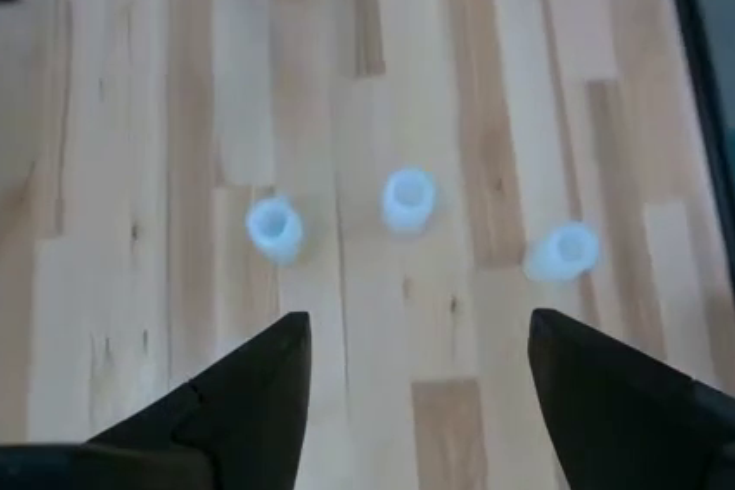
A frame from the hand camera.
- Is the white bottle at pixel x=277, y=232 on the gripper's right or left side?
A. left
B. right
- A
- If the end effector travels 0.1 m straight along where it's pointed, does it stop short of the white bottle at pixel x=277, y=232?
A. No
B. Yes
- B
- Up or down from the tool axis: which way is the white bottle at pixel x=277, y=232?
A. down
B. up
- A
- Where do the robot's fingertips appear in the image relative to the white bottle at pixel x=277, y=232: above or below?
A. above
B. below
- B
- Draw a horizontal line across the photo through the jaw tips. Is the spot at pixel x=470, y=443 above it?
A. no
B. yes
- A
